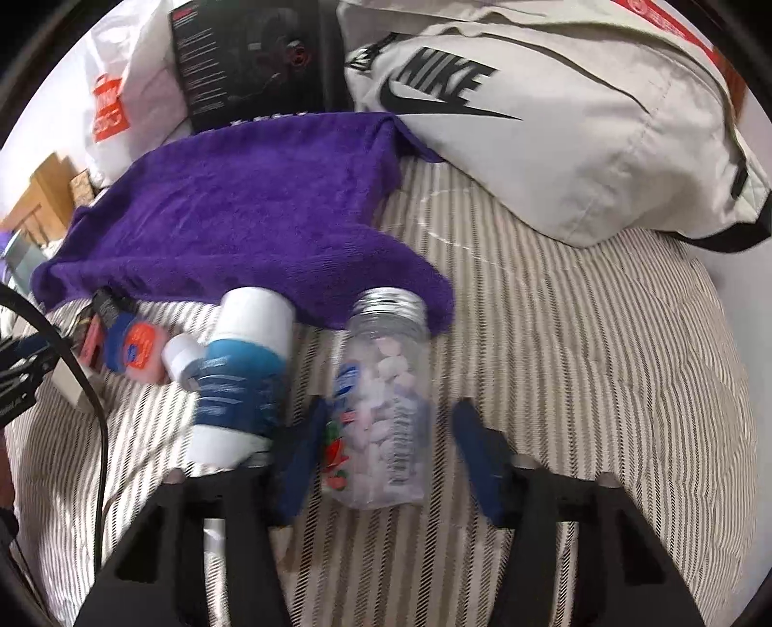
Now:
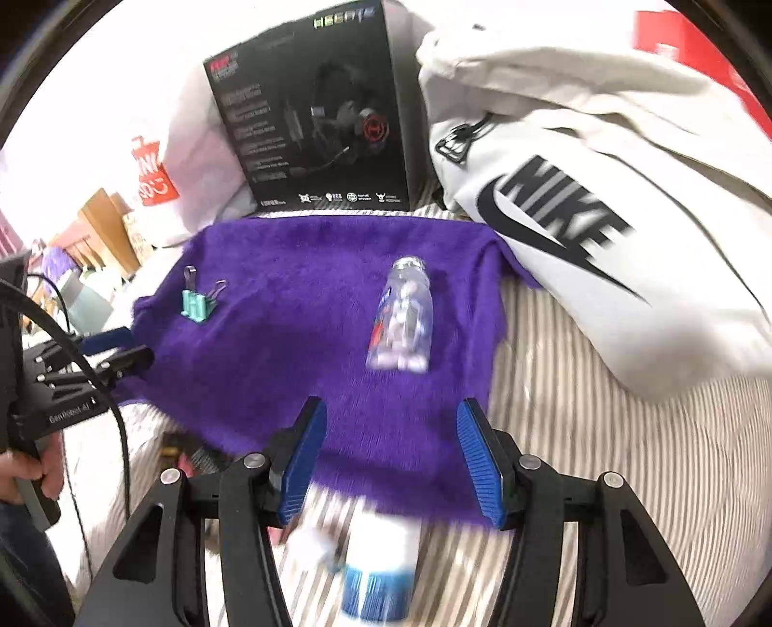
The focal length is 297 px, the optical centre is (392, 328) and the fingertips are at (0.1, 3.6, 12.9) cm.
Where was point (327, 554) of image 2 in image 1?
[198, 360]
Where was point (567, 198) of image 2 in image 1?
[445, 66]
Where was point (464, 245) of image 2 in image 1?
[365, 127]
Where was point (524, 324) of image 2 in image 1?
[420, 181]
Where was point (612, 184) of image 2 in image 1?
[481, 49]
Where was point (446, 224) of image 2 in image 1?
[349, 116]
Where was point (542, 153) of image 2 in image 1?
[428, 45]
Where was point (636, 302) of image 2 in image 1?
[507, 122]
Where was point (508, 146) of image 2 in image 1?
[403, 48]
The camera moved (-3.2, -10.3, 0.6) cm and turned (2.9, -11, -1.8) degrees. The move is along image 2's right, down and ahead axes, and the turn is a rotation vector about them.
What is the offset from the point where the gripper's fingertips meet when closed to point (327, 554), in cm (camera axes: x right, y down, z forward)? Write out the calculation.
Match in image 1: (198, 360)
Lens distortion: too large to triangulate
Depth by eye ≈ 12.6 cm
Right of the camera ≈ -3.5 cm
Down from the camera ≈ 12.5 cm
From the fingertips = (right, down, depth) − fingertips = (-3.5, 12.5, 12.6) − (0.1, 3.6, 12.9) = (-3.6, 8.9, -0.3) cm
If I closed now, would that point be between the fingertips? no
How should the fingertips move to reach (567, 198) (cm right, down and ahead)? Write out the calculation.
Match in image 1: (445, 66)
Lens distortion: too large to triangulate
Depth by eye ≈ 14.4 cm
Right of the camera ≈ 10.6 cm
Down from the camera ≈ -7.8 cm
From the fingertips = (right, down, depth) − fingertips = (10.6, -7.8, 14.4) − (0.1, 3.6, 12.9) = (10.5, -11.4, 1.5) cm
If I closed now, would that point be between the fingertips? no
